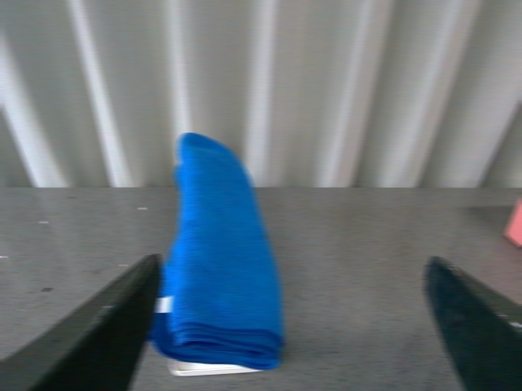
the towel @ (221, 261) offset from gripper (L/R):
Left: 47 millimeters
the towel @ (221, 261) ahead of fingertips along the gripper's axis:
172 millimeters
